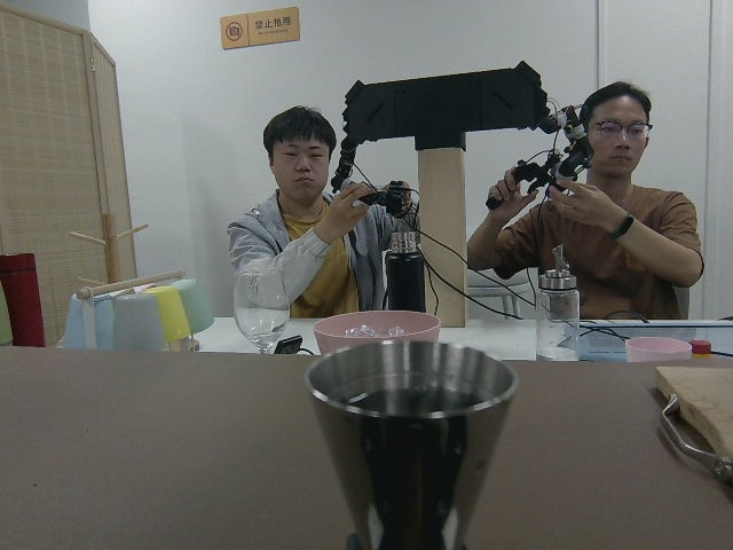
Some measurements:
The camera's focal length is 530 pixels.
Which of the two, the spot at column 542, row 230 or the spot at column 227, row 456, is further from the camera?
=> the spot at column 542, row 230
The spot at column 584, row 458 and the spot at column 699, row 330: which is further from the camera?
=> the spot at column 699, row 330
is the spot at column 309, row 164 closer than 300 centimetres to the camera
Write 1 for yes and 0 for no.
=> 1
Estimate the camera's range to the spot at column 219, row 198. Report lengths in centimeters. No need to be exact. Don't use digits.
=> two hundred sixty-four centimetres
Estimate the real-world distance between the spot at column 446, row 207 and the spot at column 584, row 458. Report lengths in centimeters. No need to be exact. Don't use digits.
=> eighty-five centimetres
